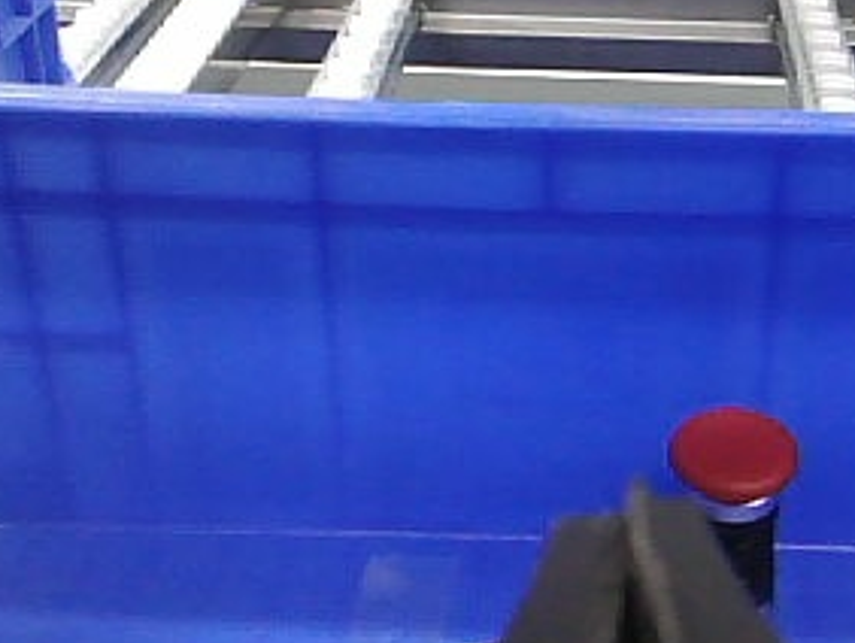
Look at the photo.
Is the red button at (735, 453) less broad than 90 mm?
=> Yes
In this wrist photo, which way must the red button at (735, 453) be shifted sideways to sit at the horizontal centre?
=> Left
